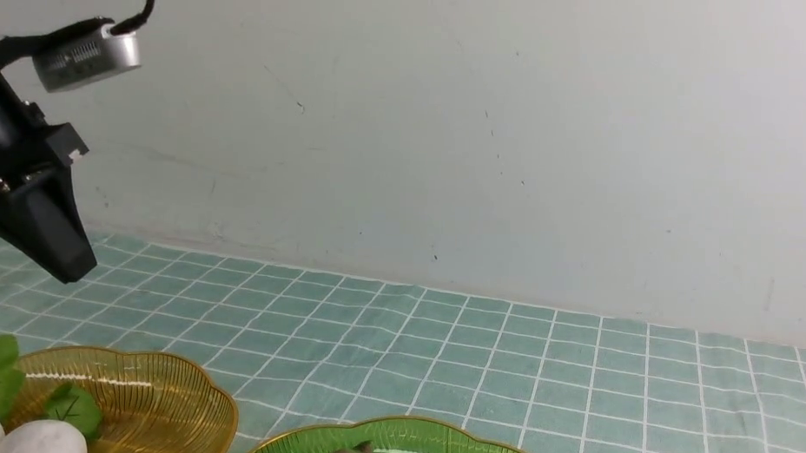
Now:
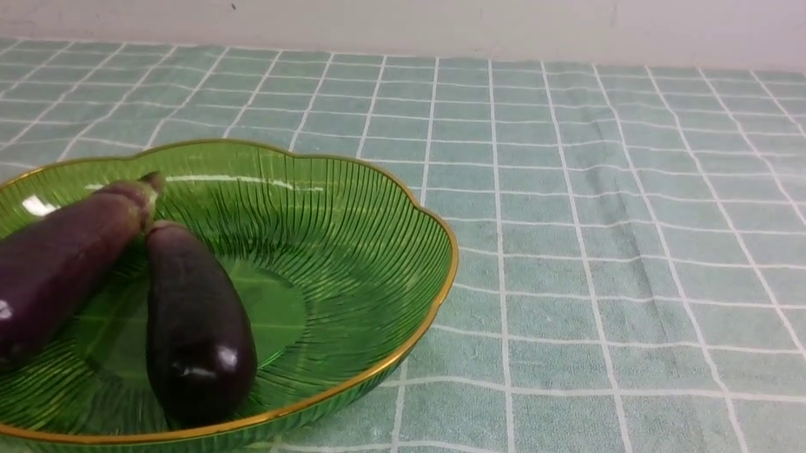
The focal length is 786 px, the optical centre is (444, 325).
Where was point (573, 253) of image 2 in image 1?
out of view
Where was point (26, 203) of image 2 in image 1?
out of view
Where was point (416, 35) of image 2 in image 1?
[586, 295]
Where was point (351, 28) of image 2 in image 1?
[530, 283]
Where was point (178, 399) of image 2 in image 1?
out of view
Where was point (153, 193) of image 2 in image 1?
out of view
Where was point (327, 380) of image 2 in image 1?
out of view
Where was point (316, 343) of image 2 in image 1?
out of view
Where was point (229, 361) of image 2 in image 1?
out of view
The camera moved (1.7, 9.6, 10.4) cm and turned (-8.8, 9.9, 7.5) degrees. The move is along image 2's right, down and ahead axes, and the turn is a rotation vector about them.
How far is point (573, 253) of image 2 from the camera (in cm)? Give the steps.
In image 1: out of view, so can't triangulate
Depth by eye ≈ 44.5 cm
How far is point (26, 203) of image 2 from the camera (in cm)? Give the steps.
In image 1: out of view, so can't triangulate
Depth by eye ≈ 41.1 cm
